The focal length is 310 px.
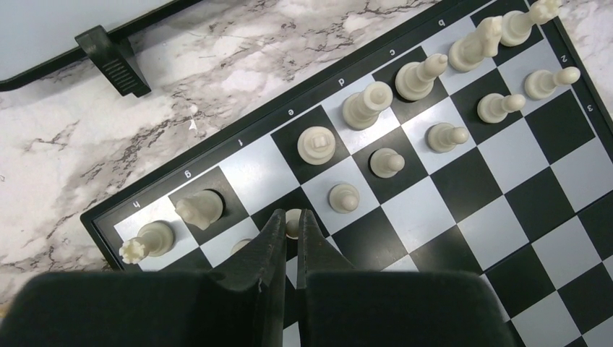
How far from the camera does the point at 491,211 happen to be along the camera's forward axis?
17.4 centimetres

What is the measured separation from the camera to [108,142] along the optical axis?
0.179 metres

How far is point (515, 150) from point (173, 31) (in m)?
0.205

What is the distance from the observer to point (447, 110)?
0.559ft

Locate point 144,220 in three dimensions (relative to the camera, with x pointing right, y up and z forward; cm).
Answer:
(-8.7, -2.3, 16.5)

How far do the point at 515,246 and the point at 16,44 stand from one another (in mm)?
271

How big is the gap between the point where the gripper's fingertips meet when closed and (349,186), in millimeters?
35

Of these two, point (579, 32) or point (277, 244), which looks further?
point (579, 32)

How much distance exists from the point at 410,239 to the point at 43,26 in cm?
20.6

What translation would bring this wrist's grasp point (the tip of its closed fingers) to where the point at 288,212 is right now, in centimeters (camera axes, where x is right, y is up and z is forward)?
(-0.4, 0.0, 1.8)

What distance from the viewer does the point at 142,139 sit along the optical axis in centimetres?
18.0

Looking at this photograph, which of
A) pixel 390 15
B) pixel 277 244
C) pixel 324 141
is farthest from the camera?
pixel 390 15

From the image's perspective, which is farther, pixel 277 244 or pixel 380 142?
pixel 380 142

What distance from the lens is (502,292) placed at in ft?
0.579

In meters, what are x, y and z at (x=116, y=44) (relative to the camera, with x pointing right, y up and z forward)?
(-0.092, 0.063, 0.147)

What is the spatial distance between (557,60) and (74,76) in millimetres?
273

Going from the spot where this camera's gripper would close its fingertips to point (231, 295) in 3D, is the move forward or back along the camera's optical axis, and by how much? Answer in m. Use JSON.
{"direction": "back", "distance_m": 0.106}

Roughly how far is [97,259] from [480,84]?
0.785 feet

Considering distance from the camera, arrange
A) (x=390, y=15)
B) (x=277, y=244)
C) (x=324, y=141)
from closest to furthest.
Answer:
(x=277, y=244) → (x=324, y=141) → (x=390, y=15)

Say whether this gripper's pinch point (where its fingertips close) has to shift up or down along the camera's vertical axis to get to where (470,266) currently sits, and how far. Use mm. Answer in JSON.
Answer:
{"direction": "down", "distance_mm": 31}

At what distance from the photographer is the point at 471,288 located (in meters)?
0.033

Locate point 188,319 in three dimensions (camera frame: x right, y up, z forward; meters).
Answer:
(-0.013, -0.016, 0.034)

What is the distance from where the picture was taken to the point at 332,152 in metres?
0.162

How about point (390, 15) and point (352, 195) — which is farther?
point (390, 15)

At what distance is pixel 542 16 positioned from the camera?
146 millimetres

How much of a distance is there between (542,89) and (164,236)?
215 millimetres

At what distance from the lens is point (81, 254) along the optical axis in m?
0.180
